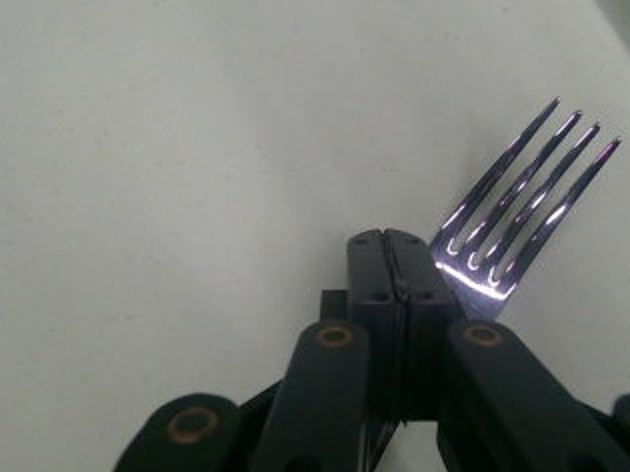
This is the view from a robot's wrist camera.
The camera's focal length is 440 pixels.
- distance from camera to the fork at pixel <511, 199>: 0.12 metres
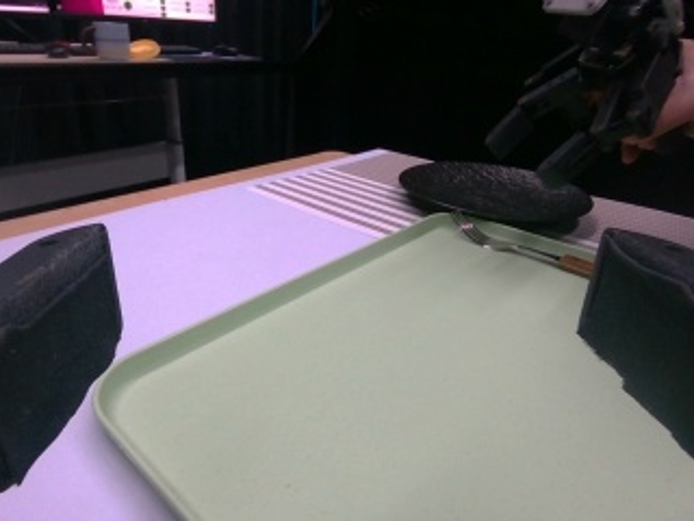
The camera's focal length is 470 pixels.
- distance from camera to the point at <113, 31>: 1.17 metres
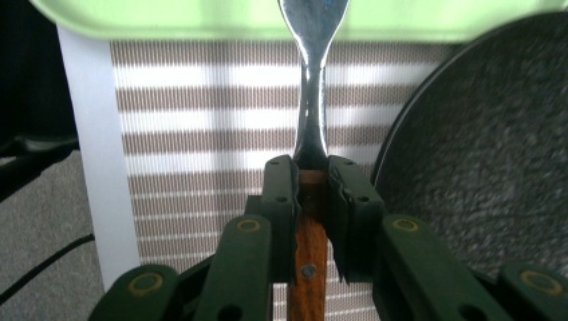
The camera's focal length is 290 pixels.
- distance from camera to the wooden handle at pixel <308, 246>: 0.09 metres
